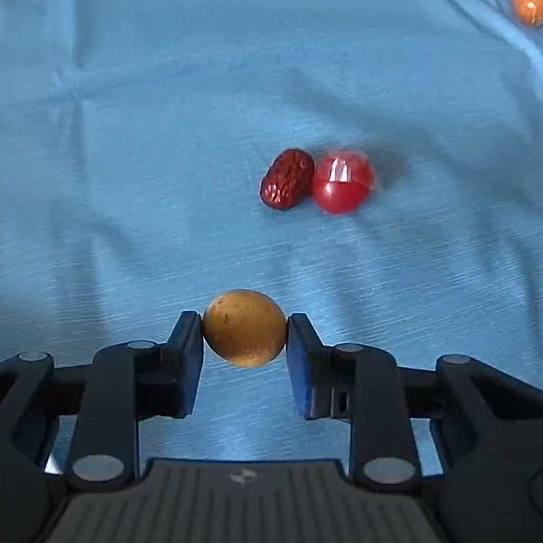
<question>In the image, should the wrinkled red date at pixel x=286, y=180 move up or down to reach the tan round fruit at pixel x=246, y=327?
A: up B: down</question>
<answer>B</answer>
<question>To place the tan round fruit at pixel x=246, y=327 at the blue cloth at pixel x=62, y=173, which direction across the image would it travel, left or right?
A: right B: left</question>
<answer>B</answer>
<question>Which vertical direction in the frame gets the blue cloth at pixel x=62, y=173 over to the tan round fruit at pixel x=246, y=327?
A: up B: down</question>
<answer>B</answer>
<question>Does the wrinkled red date at pixel x=286, y=180 span less than 5 cm in width?
A: Yes B: No</question>
<answer>A</answer>
<question>Is the red round fruit at pixel x=343, y=183 more than 4 cm wide from edge to edge?
A: Yes B: No</question>
<answer>B</answer>
<question>Which way, left or right, should the blue cloth at pixel x=62, y=173 be dragged across the image to reach the wrinkled red date at pixel x=286, y=180?
A: right B: left</question>
<answer>A</answer>
